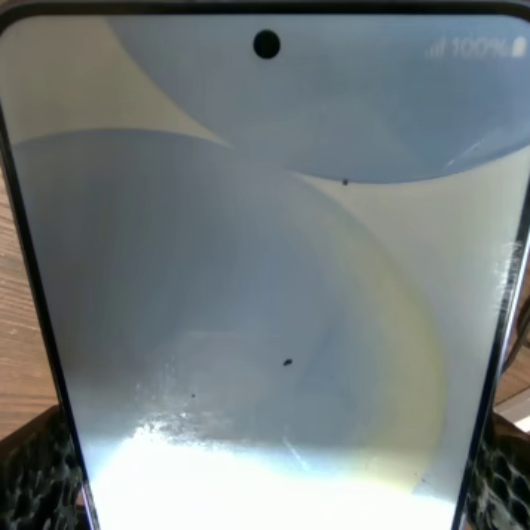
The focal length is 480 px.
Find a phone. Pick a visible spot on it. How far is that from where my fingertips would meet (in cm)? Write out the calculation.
Where the fingertips would meet: pixel (278, 434), depth ≈ 9.5 cm
Phone: pixel (276, 156), depth ≈ 6.5 cm
Ahead = object depth − fingertip depth = 6.5 − 9.5 = -3.0 cm
Right of the fingertips ≈ 0.0 cm
Down from the fingertips ≈ -4.8 cm
Straight-line distance = √(ahead² + right² + down²) = √((-3.0)² + 0.0² + (-4.8)²) = 5.7 cm
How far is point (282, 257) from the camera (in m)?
0.07
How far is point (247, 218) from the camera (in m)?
0.07
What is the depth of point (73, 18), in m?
0.06
